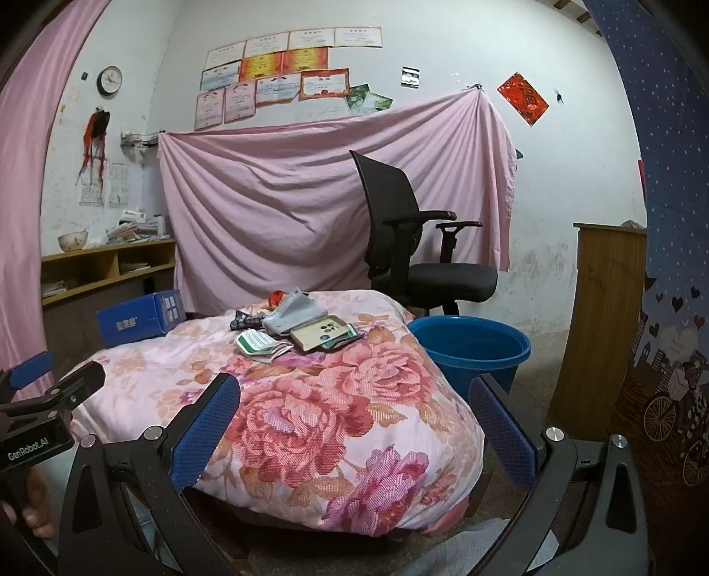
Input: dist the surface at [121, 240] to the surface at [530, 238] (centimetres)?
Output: 232.3cm
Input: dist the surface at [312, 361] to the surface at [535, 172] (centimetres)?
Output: 177.4cm
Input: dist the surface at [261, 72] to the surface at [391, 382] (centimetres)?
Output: 178.1cm
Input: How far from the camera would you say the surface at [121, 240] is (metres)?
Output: 1.012m
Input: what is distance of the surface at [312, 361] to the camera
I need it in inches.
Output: 13.1in
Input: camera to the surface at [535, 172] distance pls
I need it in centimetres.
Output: 130.2cm
